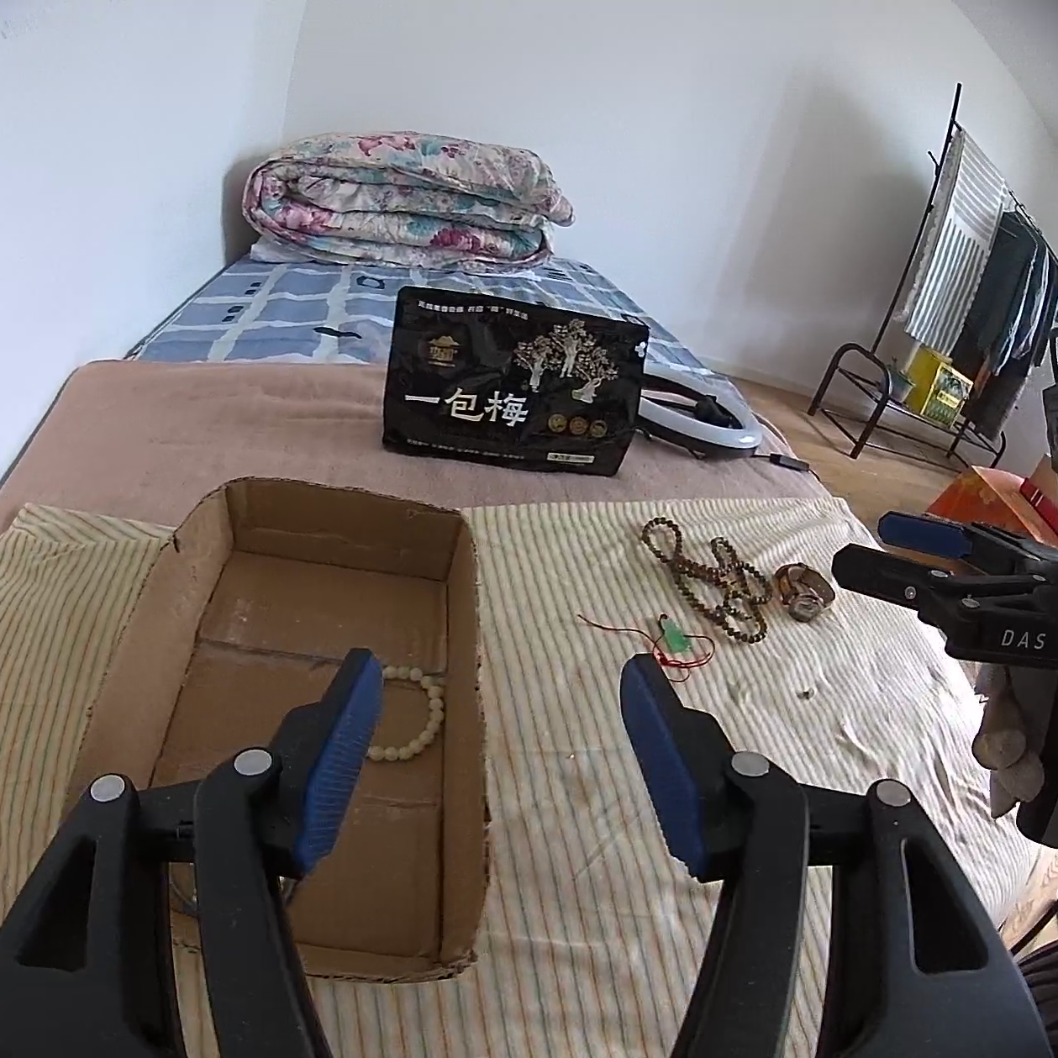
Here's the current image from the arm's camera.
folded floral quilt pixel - (x=404, y=198)
